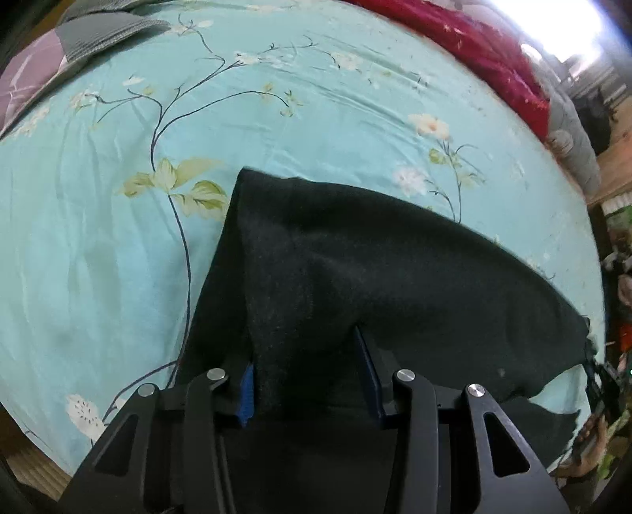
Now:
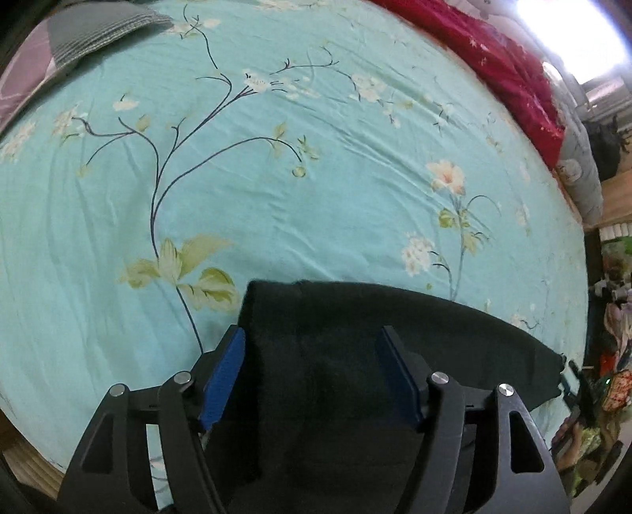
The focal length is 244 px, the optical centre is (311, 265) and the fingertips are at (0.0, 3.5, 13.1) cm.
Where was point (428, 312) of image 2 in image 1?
[434, 229]
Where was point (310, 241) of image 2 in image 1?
[301, 161]
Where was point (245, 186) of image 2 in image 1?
[237, 123]
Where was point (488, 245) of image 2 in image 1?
[485, 186]
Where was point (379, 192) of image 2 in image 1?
[365, 131]
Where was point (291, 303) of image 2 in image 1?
[282, 195]
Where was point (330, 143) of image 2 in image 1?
[314, 96]
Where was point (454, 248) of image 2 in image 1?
[450, 182]
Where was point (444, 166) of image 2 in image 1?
[428, 118]
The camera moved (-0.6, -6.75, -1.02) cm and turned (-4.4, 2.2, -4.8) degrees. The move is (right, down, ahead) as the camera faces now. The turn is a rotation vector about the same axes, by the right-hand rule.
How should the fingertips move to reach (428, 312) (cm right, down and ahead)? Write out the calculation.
In image 1: (434, 229)
Lens distortion: too large to triangulate
Depth by eye: about 16.8 cm
Right of the camera: about 8.9 cm
Down from the camera: about 3.6 cm
From the fingertips = (right, down, depth) - fingertips = (8.9, 3.6, 16.8) - (0.0, 3.5, 13.1) = (8.9, 0.1, 3.7) cm
If I closed now, would that point be between the fingertips? no
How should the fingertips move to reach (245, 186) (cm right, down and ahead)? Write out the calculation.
In image 1: (237, 123)
Lens distortion: too large to triangulate
Depth by eye: about 14.9 cm
Right of the camera: about -4.3 cm
Down from the camera: about -5.1 cm
From the fingertips = (right, down, depth) - fingertips = (-4.3, -5.1, 14.9) - (0.0, 3.5, 13.1) = (-4.3, -8.6, 1.8) cm
If I closed now, would that point be between the fingertips? no
